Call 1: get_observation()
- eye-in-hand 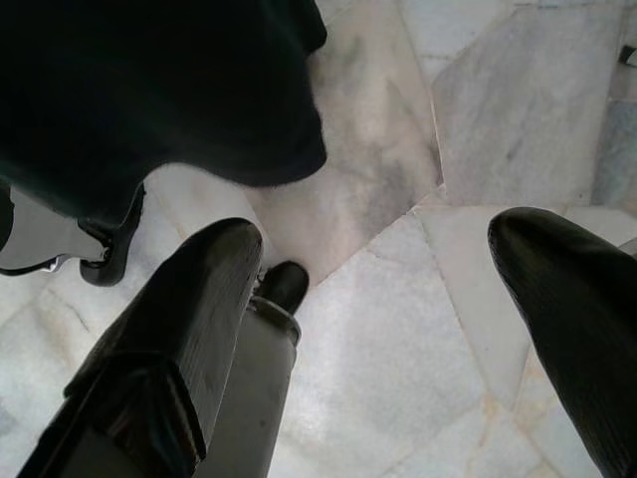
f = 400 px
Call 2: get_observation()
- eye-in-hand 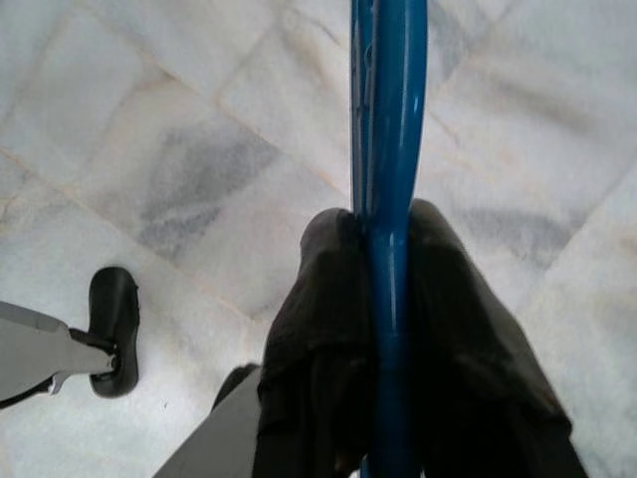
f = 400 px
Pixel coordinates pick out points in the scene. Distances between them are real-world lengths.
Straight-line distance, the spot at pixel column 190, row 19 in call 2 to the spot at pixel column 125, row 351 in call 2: 0.513 m.
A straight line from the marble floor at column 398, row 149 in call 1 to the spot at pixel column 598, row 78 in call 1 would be 0.335 m long.
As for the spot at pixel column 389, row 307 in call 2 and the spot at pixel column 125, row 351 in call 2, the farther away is the spot at pixel column 125, row 351 in call 2.
